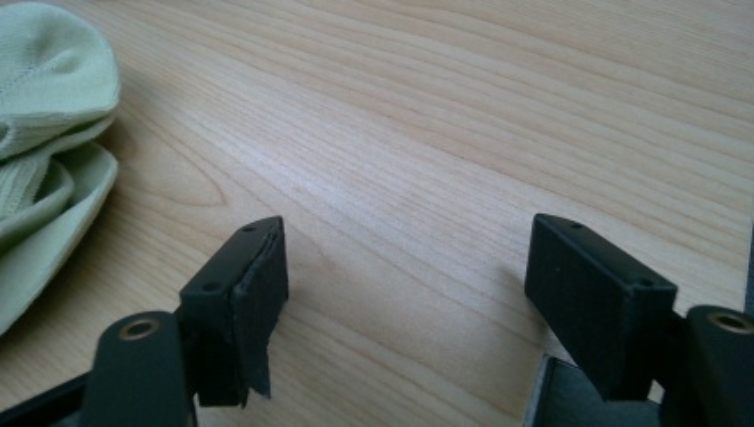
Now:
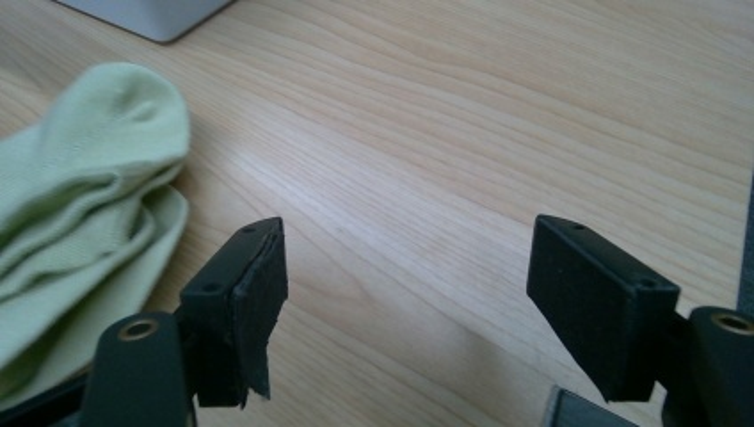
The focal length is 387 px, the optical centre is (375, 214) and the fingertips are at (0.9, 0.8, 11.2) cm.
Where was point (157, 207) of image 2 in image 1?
[80, 168]
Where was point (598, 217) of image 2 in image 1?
[591, 165]
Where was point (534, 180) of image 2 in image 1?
[519, 127]
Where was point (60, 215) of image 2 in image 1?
out of view
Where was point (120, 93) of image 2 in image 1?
[31, 39]
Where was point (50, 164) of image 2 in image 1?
out of view
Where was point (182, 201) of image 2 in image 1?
[111, 162]
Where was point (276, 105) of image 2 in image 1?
[228, 58]
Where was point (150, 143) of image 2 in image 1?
[72, 97]
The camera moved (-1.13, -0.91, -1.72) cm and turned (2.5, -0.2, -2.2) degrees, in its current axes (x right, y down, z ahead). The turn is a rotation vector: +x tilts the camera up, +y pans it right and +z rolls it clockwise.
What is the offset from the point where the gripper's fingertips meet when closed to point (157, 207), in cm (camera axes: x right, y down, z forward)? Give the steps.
Same point in image 1: (80, 168)
Lens distortion: small
Corrected for the turn = (80, 168) rotated by (-2.5, 0.2, 2.2) degrees = (85, 174)
Disparity in x = 85 - 157 = -72 px
Pixels from centre = 85 - 375 = -290 px
Depth = (focal length * move right - pixels from centre * move ahead) / disparity = (387 * (-1.13) - (-290) * (-1.72)) / (-72) = (-437.31 - 498.8) / (-72) = -936.11 / (-72) = 13.0 cm
Right of the camera = (x - centre x) * depth / focal length = (157 - 375) * 13.0 / 387 = -7.3 cm
Down from the camera = (y - centre y) * depth / focal length = (207 - 214) * 13.0 / 387 = -0.2 cm
Offset = (right, down, depth) - fingertips = (-7.3, -0.2, 13.0) - (0.9, 0.8, 11.2) = (-8.2, -1.0, 1.8) cm
Between the fingers? no
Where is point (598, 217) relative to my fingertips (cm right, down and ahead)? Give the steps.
Same point in image 1: (591, 165)
Lens distortion: small
Corrected for the turn = (591, 165) rotated by (-2.5, 0.2, 2.2) degrees = (593, 190)
Disparity in y = 190 - 217 = -27 px
Pixels from centre = 190 - 214 = -24 px
Depth = (focal length * move down - pixels from centre * move ahead) / disparity = (387 * (-0.91) - (-24) * (-1.72)) / (-27) = (-352.17 - 41.28) / (-27) = -393.45 / (-27) = 14.6 cm
Right of the camera = (x - centre x) * depth / focal length = (598 - 375) * 14.6 / 387 = 8.4 cm
Down from the camera = (y - centre y) * depth / focal length = (217 - 214) * 14.6 / 387 = 0.1 cm
Offset = (right, down, depth) - fingertips = (8.4, 0.1, 14.6) - (0.9, 0.8, 11.2) = (7.5, -0.7, 3.4) cm
Between the fingers? no
